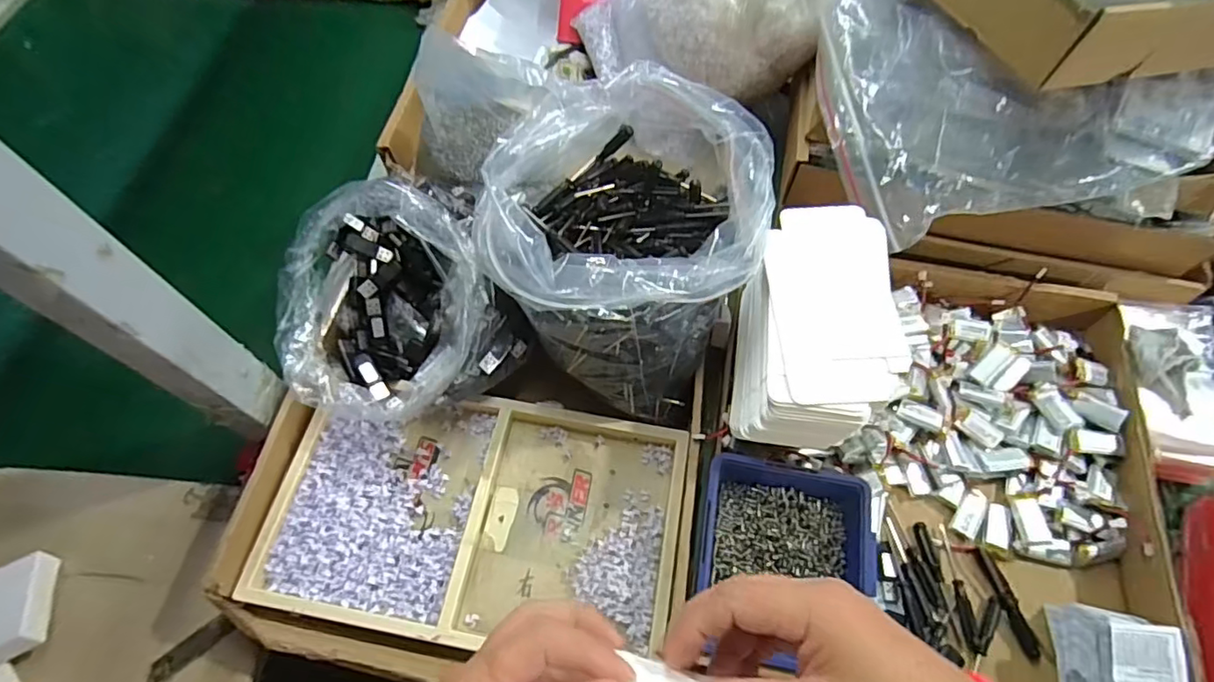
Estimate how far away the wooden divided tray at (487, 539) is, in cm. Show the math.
Endpoints: (273, 498), (676, 550)
Real size ≈ 33.6 cm
Size in the image = √((676 − 273)² + (550 − 498)²) = 406 px
Focal length ≈ 580 px
Distance from the camera = focal length × real size / size in the image = 580 × 33.6 / 406 = 48.0 cm
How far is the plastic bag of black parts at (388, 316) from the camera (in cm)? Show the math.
Endpoints: (274, 332), (532, 333)
Real size ≈ 22.8 cm
Size in the image = √((532 − 274)² + (333 − 332)²) = 258 px
Distance from the camera = focal length × real size / size in the image = 580 × 22.8 / 258 = 51.3 cm
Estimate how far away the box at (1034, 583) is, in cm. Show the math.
Endpoints: (957, 267), (1053, 681)
Real size ≈ 35.7 cm
Size in the image = √((1053 − 957)² + (681 − 267)²) = 425 px
Distance from the camera = focal length × real size / size in the image = 580 × 35.7 / 425 = 48.7 cm
